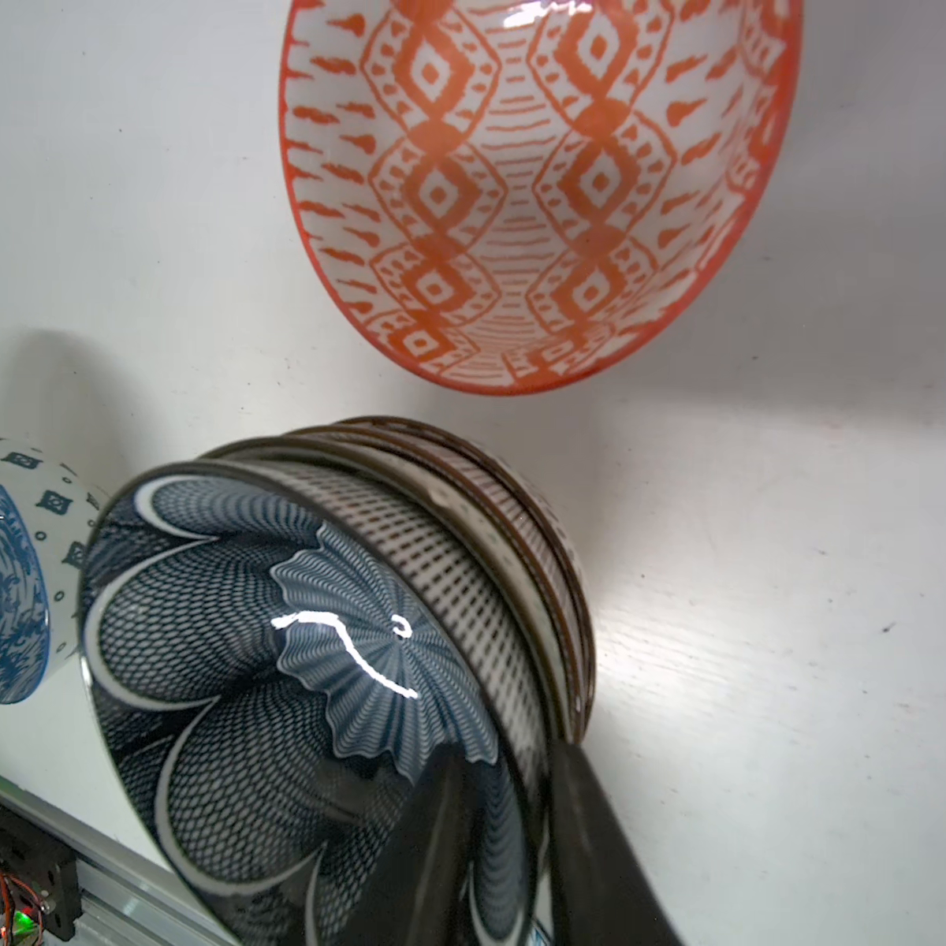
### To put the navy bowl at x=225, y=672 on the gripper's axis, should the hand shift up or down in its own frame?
down

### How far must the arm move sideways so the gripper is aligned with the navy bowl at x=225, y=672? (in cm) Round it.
left: 7

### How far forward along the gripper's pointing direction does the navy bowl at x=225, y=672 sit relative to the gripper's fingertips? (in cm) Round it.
4

